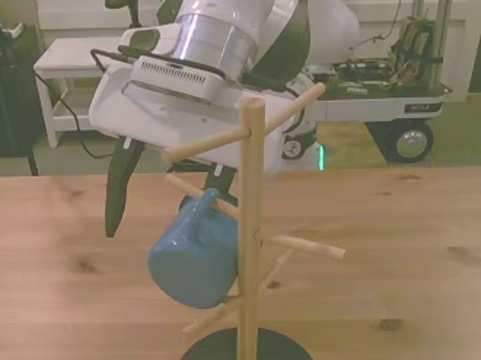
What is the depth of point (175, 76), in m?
0.557
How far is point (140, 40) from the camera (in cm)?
56.8
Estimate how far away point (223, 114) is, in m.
0.552
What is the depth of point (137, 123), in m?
0.570
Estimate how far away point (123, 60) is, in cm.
57.6
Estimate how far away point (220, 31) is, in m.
0.539
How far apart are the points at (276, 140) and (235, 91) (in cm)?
6.4
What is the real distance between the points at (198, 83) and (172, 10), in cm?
11.5
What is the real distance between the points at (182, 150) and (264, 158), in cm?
9.5
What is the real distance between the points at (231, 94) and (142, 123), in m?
0.093
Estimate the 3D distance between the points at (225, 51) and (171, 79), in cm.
6.0
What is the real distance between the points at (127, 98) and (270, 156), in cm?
15.9
